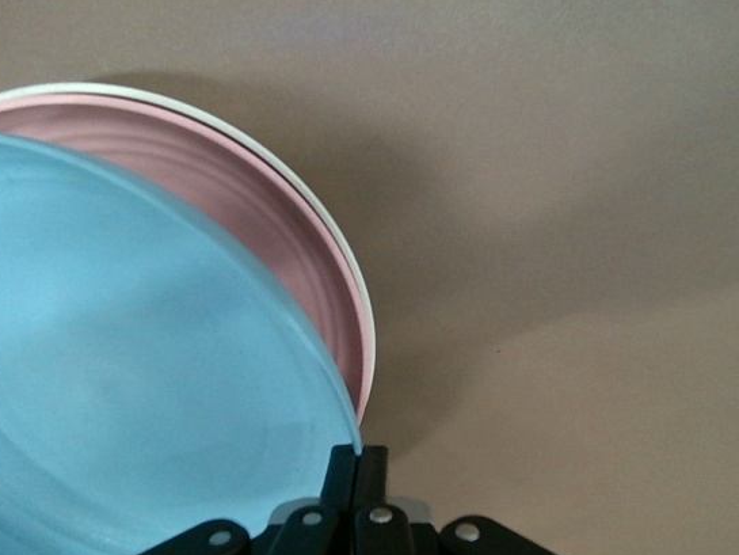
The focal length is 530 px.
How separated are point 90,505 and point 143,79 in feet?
0.531

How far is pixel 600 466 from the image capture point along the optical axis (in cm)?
26.1

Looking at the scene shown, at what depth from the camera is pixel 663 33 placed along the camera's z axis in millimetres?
186

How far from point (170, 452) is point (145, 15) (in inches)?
6.20

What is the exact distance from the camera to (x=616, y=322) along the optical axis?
0.756ft

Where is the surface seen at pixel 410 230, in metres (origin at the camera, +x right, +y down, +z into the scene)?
(0.017, -0.020, 0.218)

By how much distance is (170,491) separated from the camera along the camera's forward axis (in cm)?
19.8

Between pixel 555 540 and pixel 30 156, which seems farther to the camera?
pixel 555 540

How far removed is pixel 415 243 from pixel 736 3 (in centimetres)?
14.6

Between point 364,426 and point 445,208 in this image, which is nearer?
point 445,208

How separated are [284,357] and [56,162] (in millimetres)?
81

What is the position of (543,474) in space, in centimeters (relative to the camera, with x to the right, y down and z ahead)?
(8.9, 10.1, 26.4)

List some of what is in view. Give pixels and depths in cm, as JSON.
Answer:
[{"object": "pink plate", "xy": [251, 205], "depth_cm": 19.2}, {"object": "blue plate", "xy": [121, 373], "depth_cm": 17.9}, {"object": "beige plate", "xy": [80, 86], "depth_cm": 19.1}]

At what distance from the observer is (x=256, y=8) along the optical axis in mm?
190

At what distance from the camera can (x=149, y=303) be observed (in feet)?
0.537

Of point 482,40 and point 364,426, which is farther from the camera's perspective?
point 364,426

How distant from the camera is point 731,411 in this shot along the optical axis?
0.246m

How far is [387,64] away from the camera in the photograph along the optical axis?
0.195 metres
